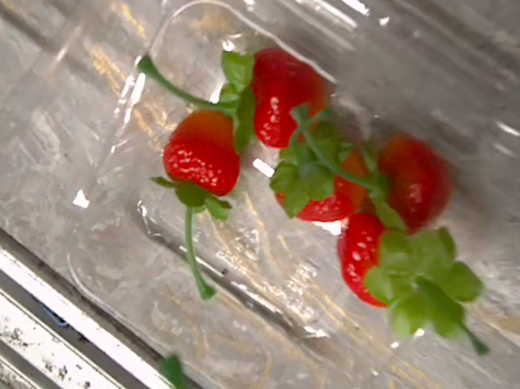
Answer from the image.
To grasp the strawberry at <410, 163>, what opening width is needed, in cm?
2.0 cm.
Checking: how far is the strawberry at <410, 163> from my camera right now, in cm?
15.3 cm.
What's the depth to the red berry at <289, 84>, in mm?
155 mm.
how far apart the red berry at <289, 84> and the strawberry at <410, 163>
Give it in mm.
41 mm.
